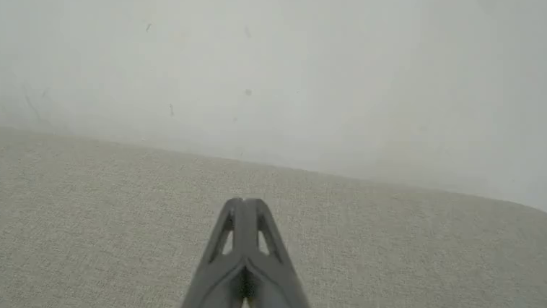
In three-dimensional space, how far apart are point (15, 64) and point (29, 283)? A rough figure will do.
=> about 48 cm
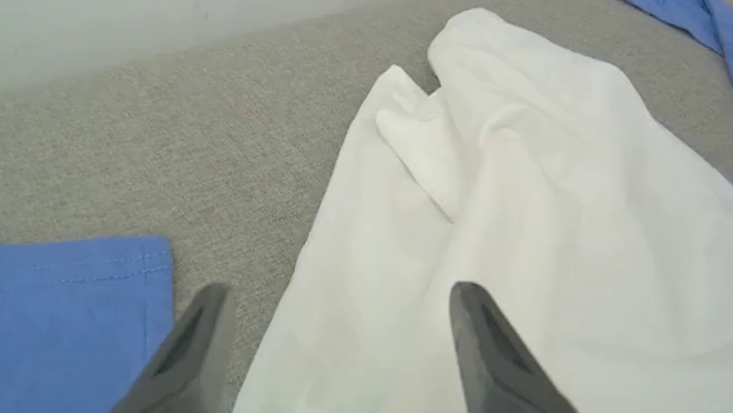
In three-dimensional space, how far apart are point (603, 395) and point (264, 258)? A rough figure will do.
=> about 13 cm
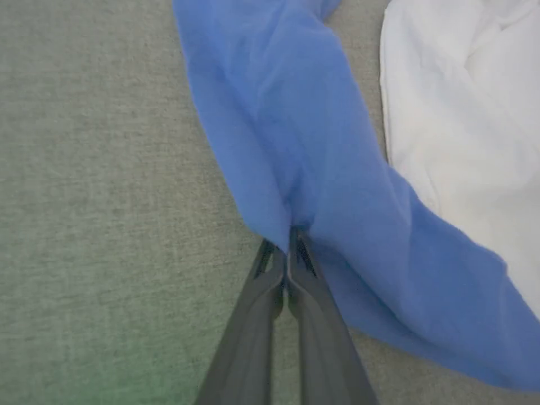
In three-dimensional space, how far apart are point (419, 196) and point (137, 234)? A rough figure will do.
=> about 12 cm
